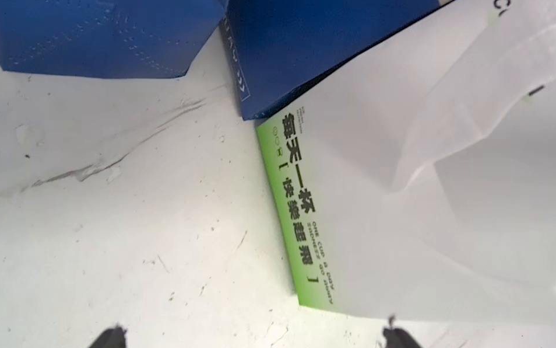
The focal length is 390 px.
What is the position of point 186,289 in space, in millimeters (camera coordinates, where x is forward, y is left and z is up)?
(253, 58, -66)

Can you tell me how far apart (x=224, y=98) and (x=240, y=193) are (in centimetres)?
6.6

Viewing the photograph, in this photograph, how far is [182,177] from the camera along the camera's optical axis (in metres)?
0.261

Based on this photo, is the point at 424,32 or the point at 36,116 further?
the point at 36,116

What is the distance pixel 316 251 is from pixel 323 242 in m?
0.011

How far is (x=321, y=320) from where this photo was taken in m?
0.297

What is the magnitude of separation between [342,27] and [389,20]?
2.6cm

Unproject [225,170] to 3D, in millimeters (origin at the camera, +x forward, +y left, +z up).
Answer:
(277, 38, 3)

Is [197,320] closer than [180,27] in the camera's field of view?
No

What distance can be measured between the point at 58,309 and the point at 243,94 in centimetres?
16.3

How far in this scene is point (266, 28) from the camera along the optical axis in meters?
0.239

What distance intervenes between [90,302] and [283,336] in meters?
0.127

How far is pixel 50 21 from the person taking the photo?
0.193 metres

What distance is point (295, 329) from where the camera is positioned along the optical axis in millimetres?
286

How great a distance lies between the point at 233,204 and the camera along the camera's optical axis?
0.277 meters

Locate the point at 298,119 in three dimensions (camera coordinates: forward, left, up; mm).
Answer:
(237, -12, 32)

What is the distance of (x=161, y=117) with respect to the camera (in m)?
0.260

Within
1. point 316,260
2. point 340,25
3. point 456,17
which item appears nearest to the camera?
point 456,17

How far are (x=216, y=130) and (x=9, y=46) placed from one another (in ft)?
0.433

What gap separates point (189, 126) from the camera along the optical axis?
268mm

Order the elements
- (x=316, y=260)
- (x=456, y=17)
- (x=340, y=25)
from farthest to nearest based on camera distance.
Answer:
(x=316, y=260)
(x=340, y=25)
(x=456, y=17)

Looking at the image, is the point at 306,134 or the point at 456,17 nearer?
the point at 456,17

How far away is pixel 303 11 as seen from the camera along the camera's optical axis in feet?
0.702
